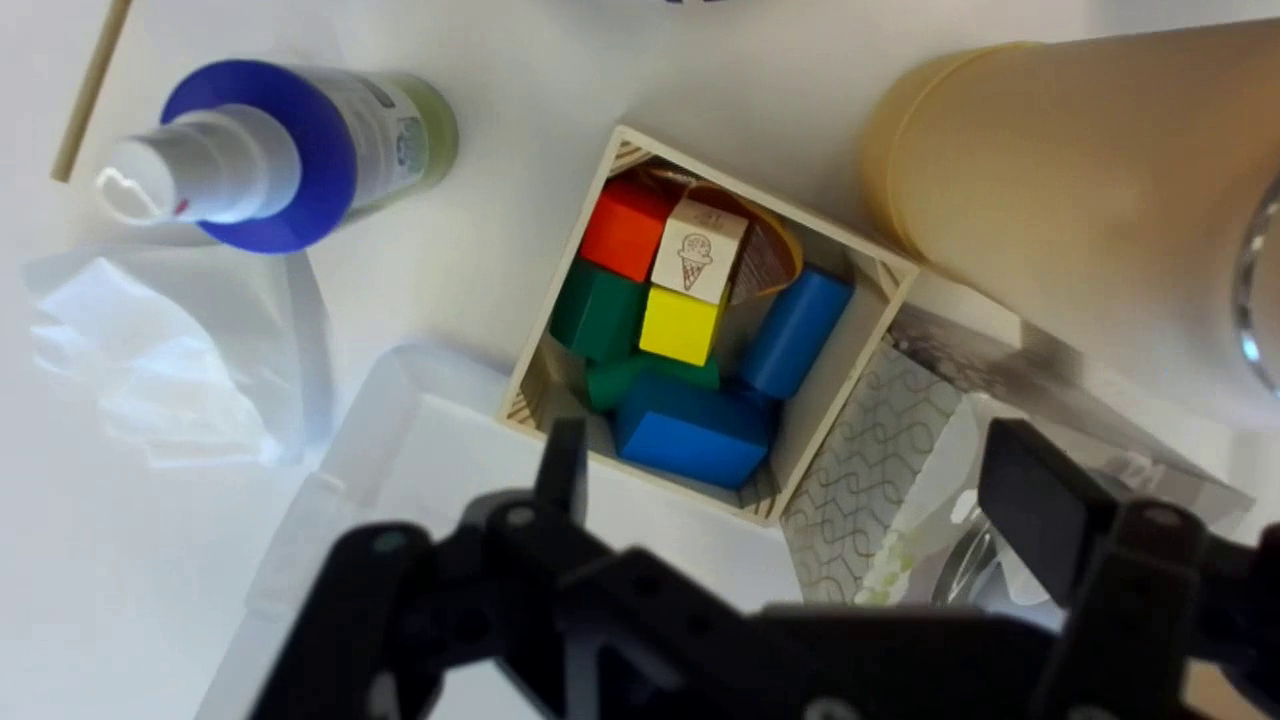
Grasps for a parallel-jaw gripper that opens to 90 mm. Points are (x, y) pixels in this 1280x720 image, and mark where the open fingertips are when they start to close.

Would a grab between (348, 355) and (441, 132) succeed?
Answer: No

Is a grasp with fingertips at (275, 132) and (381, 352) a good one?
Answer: No

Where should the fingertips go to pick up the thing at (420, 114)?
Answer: [[190, 283], [273, 42]]

